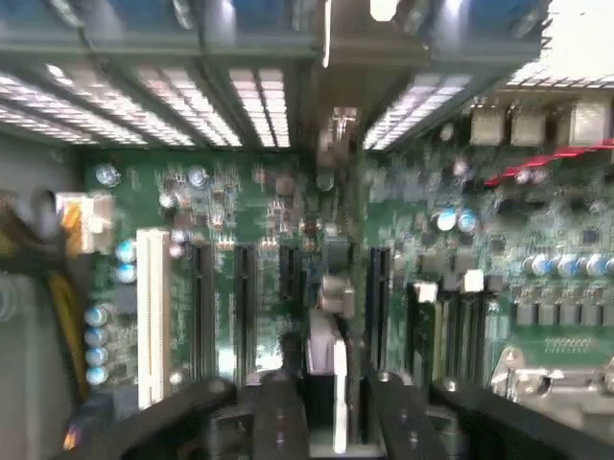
In the real scene, point <413, 42> and the gpu @ <326, 335> are separated by 8.8 cm, point to point.
Of point <84, 71> and the gpu @ <326, 335>, the one in front from the camera's view is point <84, 71>.
The picture puts point <55, 336> at a depth of 16.3 cm.
Point <207, 96> has a depth from the camera of 9.4 cm.
Depth comparison of point <249, 127> and point <105, 73>: the farther is point <249, 127>.
